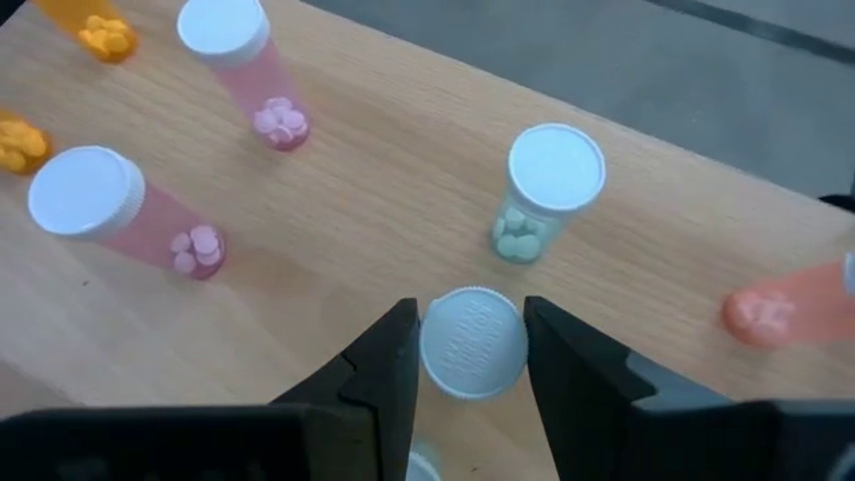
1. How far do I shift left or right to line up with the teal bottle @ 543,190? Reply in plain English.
Measured left/right from the fingertips, the teal bottle @ 543,190 sits 0.017 meters to the right.
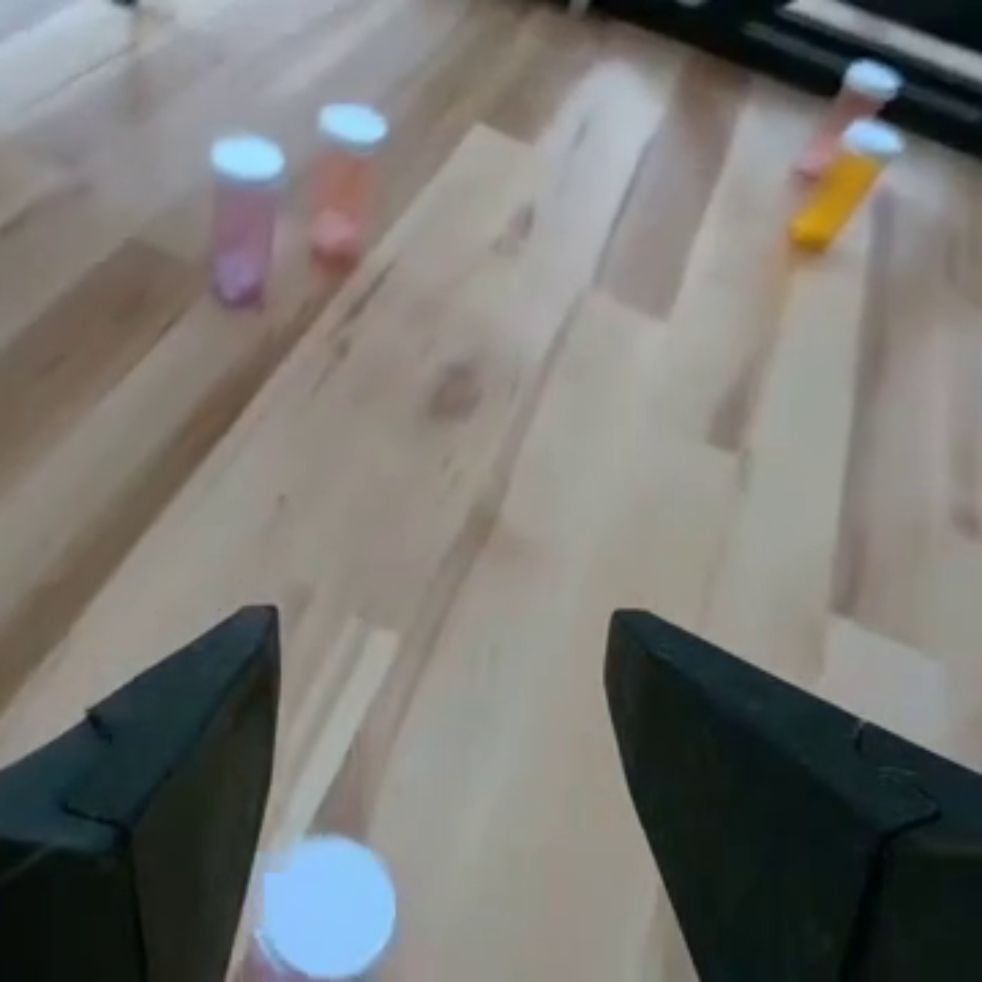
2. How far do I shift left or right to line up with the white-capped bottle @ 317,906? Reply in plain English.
Measured left/right from the fingertips, the white-capped bottle @ 317,906 sits 0.022 meters to the left.
